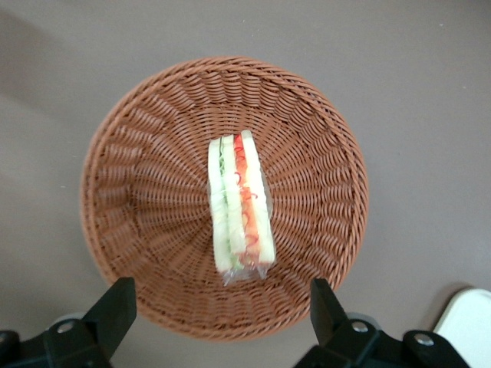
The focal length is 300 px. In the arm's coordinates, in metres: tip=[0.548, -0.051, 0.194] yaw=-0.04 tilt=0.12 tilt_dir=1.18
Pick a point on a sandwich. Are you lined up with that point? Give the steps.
Sandwich: at (239, 205)
Spot straight below the gripper: (228, 250)
Error right in the picture ≈ 0.011 m
Error up in the picture ≈ 0.032 m
Picture right, in the arm's axes = (cos(yaw), sin(yaw)) = (cos(-0.04), sin(-0.04)) = (0.999, -0.040)
Picture up, in the arm's axes = (-sin(yaw), cos(yaw)) = (0.040, 0.999)
Move = error right × picture right + error up × picture up = 0.011 × (0.999, -0.040) + 0.032 × (0.040, 0.999) = (0.012, 0.032) m
New position = tip + move = (0.548, -0.051) + (0.012, 0.032) = (0.560, -0.019) m
Length of the move = √(0.012² + 0.032²) = 0.034 m
Lined up (within 0.02 m)? 0.034 ≥ 0.02, so no
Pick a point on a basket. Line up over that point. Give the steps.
Basket: at (139, 192)
Spot straight below the gripper: (228, 250)
Error right in the picture ≈ -0.103 m
Error up in the picture ≈ 0.038 m
Picture right, in the arm's axes = (cos(yaw), sin(yaw)) = (cos(-0.04), sin(-0.04)) = (0.999, -0.040)
Picture up, in the arm's axes = (-sin(yaw), cos(yaw)) = (0.040, 0.999)
Move = error right × picture right + error up × picture up = -0.103 × (0.999, -0.040) + 0.038 × (0.040, 0.999) = (-0.101, 0.042) m
New position = tip + move = (0.548, -0.051) + (-0.101, 0.042) = (0.447, -0.009) m
Length of the move = √((-0.101)² + 0.042²) = 0.109 m
Lined up to begin with (within 0.02 m)? 0.109 ≥ 0.02, so no
